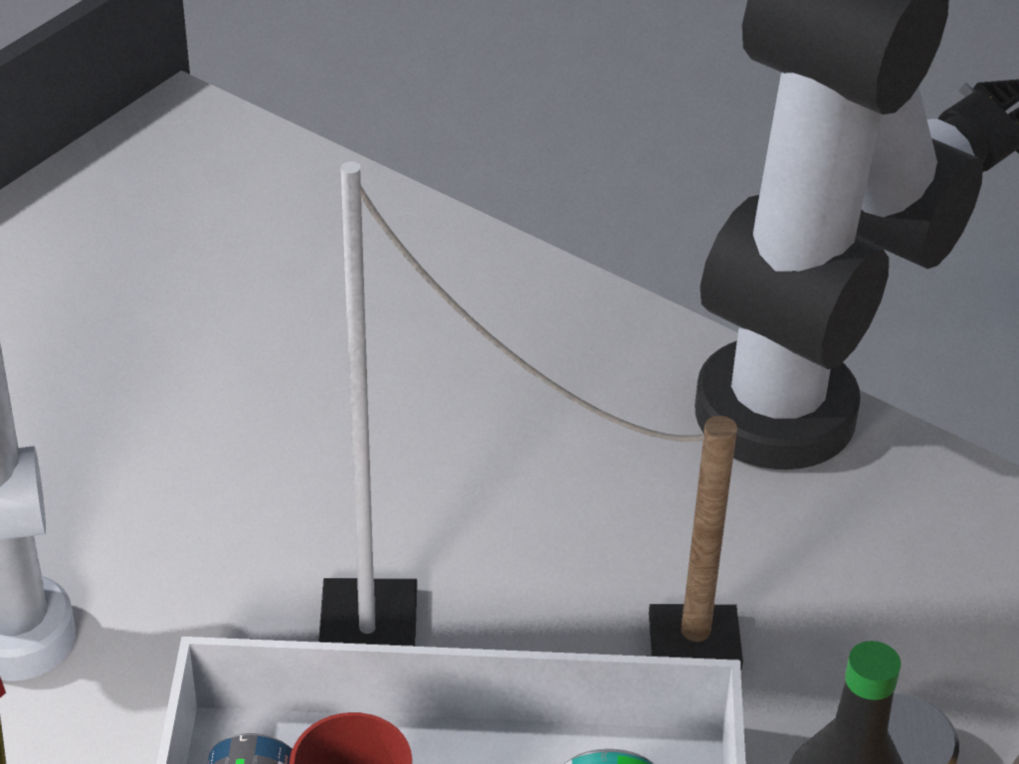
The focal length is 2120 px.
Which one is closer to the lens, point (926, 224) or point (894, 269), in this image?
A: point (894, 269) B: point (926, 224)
B
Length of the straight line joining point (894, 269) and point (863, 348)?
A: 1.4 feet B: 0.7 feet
B
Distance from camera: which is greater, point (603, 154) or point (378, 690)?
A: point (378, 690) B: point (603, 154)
B
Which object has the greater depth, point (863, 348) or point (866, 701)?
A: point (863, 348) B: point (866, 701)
A
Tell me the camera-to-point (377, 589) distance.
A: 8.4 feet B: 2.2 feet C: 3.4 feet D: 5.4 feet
D
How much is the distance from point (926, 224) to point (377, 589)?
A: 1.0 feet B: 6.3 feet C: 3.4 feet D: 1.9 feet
D
